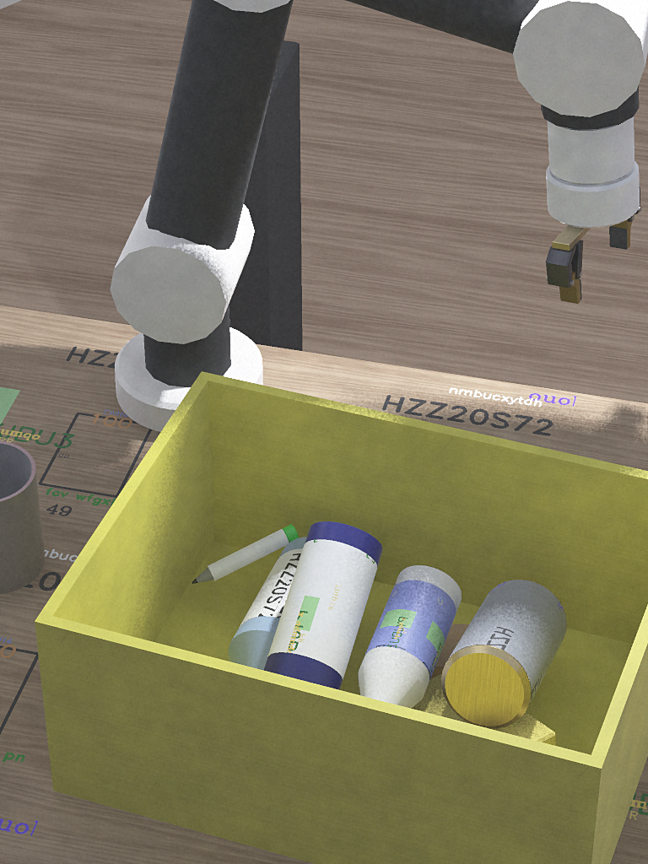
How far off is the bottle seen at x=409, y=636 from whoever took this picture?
~1.69 meters.
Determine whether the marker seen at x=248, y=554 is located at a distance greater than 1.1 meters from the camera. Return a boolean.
True
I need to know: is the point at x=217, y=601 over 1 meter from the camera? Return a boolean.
True
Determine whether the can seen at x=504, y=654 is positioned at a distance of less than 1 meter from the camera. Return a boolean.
False
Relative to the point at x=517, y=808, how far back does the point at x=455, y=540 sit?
~0.28 meters.
